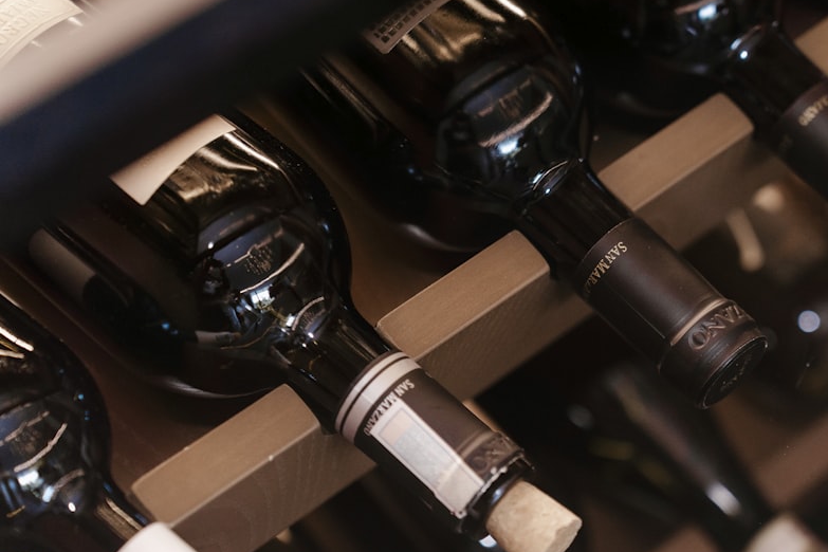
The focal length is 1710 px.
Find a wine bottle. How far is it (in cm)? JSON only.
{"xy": [279, 316], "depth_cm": 53.7}
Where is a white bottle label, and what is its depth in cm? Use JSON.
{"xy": [407, 428], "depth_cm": 49.0}
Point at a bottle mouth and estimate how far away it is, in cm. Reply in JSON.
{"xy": [714, 354], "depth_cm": 51.6}
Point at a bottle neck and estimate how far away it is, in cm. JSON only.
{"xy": [678, 454], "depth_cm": 69.4}
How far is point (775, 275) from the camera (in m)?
0.681
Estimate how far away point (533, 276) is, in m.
0.546
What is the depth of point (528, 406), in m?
0.667
